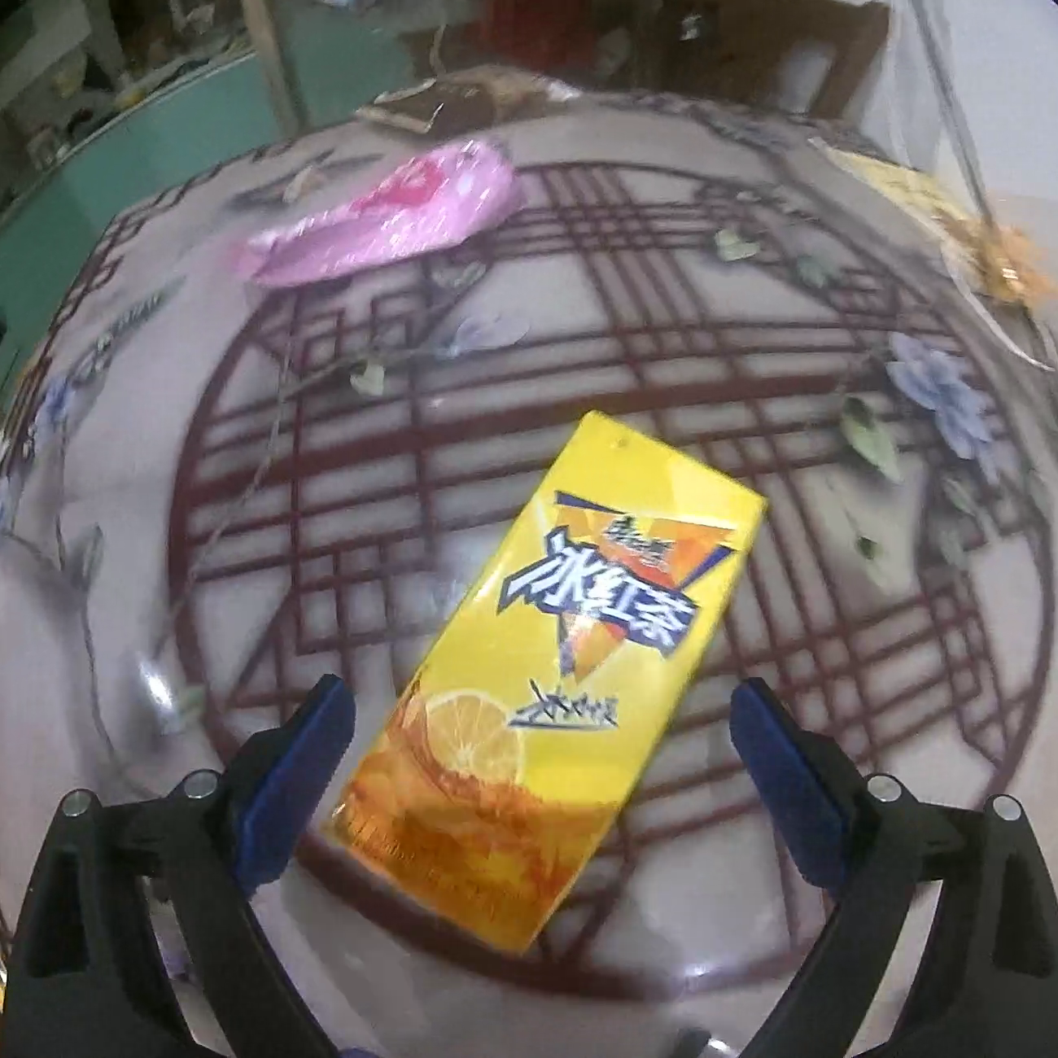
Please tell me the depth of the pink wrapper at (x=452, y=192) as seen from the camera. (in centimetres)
19.8 centimetres
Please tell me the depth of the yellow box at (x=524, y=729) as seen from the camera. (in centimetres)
10.6 centimetres
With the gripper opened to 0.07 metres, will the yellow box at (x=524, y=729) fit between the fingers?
yep
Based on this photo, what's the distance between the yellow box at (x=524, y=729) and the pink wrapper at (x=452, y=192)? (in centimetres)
23.8 centimetres
